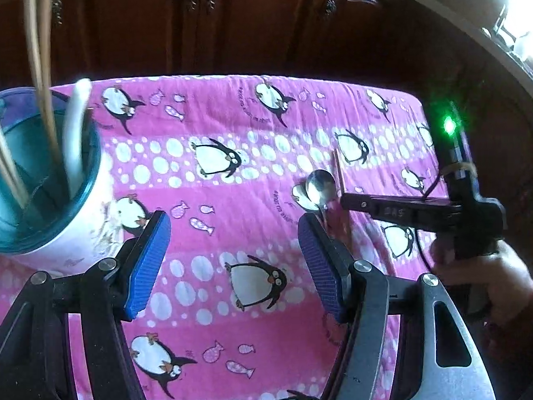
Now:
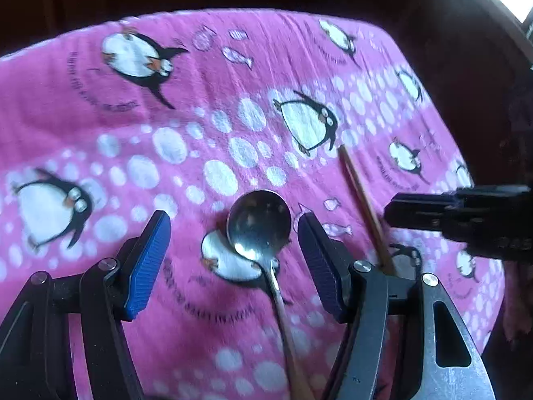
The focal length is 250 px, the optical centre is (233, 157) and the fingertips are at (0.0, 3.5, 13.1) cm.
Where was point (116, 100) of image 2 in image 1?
[260, 116]
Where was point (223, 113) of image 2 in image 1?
[309, 134]
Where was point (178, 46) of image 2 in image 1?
[291, 96]
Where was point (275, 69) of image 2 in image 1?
[337, 116]
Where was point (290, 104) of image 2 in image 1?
[343, 136]
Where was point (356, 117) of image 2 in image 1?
[381, 150]
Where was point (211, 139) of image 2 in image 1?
[302, 145]
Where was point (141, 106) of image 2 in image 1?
[271, 122]
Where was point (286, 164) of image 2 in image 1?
[337, 165]
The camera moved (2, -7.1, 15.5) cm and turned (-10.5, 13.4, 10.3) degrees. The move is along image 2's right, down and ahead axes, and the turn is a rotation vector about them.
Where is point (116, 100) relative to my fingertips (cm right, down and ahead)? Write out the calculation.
Match in image 1: (260, 116)
Lens distortion: too large to triangulate
Depth by eye ≈ 13.8 cm
Right of the camera ≈ -7.1 cm
Down from the camera ≈ -3.5 cm
Offset = (right, down, depth) - fingertips = (-7.1, -3.5, 13.8) - (0.0, 3.5, 13.1) = (-7.1, -7.0, 0.7) cm
Between the fingers? no
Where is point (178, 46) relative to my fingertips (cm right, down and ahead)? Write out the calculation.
Match in image 1: (291, 96)
Lens distortion: too large to triangulate
Depth by eye ≈ 15.2 cm
Right of the camera ≈ -3.7 cm
Down from the camera ≈ -7.4 cm
Offset = (right, down, depth) - fingertips = (-3.7, -7.4, 15.2) - (0.0, 3.5, 13.1) = (-3.7, -10.9, 2.1) cm
Between the fingers? no
